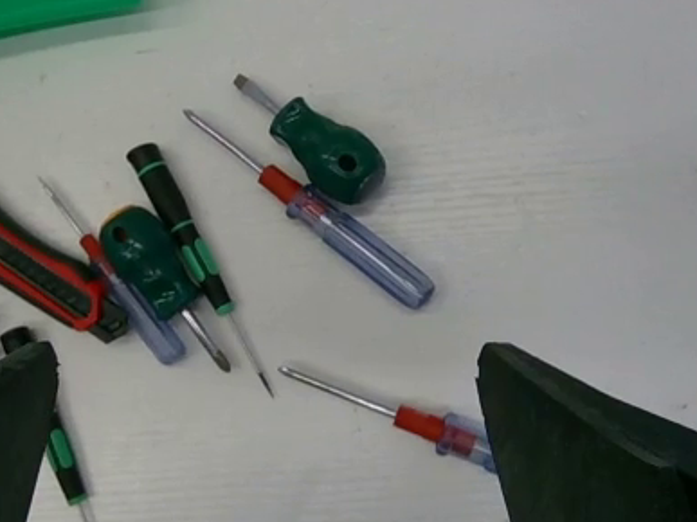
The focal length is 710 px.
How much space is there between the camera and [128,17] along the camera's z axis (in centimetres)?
38.1

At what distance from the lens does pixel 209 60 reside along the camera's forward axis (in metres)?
0.37

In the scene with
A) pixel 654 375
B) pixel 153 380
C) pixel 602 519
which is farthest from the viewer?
pixel 153 380

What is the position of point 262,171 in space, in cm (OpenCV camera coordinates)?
(-4.4, -4.5, 35.6)

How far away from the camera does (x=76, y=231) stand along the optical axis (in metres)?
0.37

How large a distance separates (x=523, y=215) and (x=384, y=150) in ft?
0.24

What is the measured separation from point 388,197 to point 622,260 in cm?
11.3

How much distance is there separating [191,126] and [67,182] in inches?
3.01

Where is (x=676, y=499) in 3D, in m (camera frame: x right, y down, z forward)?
(0.036, 0.026, 0.081)

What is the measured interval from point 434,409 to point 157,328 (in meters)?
0.14

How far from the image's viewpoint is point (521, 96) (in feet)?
1.17

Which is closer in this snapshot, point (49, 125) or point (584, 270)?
point (584, 270)

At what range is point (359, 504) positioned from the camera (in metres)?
0.35

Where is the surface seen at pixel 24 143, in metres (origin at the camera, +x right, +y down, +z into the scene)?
(-0.183, -0.067, 0.381)

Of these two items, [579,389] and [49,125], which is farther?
[49,125]

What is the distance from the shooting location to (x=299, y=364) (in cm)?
35.5

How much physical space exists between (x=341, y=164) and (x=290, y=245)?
5.0 cm

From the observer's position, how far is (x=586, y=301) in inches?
13.58

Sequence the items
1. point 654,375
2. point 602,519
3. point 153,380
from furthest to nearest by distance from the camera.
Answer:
1. point 153,380
2. point 654,375
3. point 602,519

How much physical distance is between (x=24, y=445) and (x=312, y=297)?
0.23 meters

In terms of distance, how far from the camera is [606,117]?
0.35 m

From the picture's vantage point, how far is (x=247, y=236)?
363mm

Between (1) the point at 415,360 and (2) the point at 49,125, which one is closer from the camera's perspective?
(1) the point at 415,360
